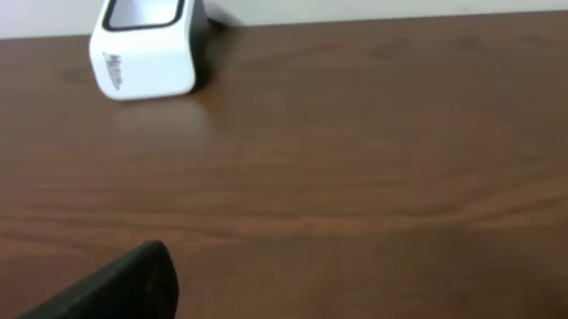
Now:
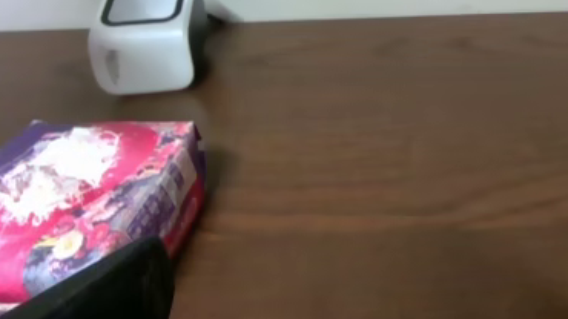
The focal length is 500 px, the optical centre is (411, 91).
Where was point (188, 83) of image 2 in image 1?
[189, 87]
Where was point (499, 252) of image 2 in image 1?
[502, 252]
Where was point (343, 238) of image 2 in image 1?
[346, 240]
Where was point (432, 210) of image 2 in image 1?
[434, 211]
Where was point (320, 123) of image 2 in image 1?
[321, 125]
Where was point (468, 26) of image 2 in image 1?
[469, 26]
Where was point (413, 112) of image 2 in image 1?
[415, 113]
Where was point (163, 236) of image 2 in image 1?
[167, 242]
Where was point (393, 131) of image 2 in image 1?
[395, 132]
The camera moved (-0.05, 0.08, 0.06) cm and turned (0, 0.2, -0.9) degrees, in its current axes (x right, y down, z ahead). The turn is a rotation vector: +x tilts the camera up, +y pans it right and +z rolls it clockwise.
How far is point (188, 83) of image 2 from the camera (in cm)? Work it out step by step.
Match in image 1: (189, 87)
Lens distortion: small
Corrected for the turn = (189, 87) rotated by (0, -0.2, 0.9) degrees = (187, 83)
Parallax in x = 187 − 188 = -1 px, too small to triangulate
Estimated depth ≈ 47.0 cm
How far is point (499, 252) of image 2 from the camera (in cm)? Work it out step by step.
Match in image 1: (502, 252)
Lens distortion: small
Corrected for the turn = (502, 252) rotated by (0, -0.2, 0.9) degrees = (498, 253)
Parallax in x = 498 − 499 = -1 px, too small to triangulate
Estimated depth ≈ 30.0 cm
